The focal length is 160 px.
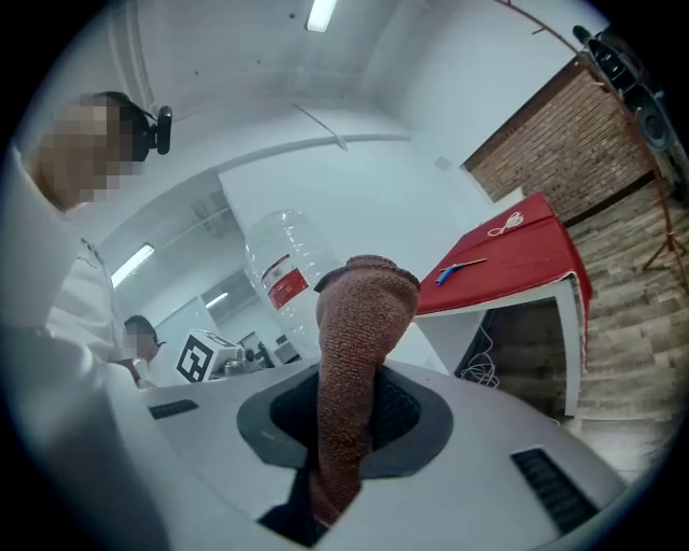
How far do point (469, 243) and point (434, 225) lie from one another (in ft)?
1.284

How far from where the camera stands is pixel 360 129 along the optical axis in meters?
1.321

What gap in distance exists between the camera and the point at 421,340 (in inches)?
15.18

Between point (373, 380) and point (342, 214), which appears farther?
point (342, 214)

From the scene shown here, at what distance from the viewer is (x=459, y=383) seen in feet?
0.199

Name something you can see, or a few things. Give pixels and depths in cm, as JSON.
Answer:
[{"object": "bottle", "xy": [282, 274], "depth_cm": 38.3}]

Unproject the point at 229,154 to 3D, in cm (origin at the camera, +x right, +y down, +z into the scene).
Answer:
(-82.7, -85.4, 80.2)

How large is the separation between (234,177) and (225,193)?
0.480 ft

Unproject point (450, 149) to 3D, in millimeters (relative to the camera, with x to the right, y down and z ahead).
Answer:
(1268, -1633, 1529)

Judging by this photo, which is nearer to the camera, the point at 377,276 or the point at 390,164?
the point at 377,276

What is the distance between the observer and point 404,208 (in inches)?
46.61

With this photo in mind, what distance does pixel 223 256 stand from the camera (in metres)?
2.326

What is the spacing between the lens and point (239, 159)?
83.4 centimetres

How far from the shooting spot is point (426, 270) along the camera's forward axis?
106.5 centimetres

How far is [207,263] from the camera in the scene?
7.223ft

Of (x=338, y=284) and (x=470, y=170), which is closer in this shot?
(x=338, y=284)

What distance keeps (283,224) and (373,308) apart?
0.417m

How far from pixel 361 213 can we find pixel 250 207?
2.264 ft
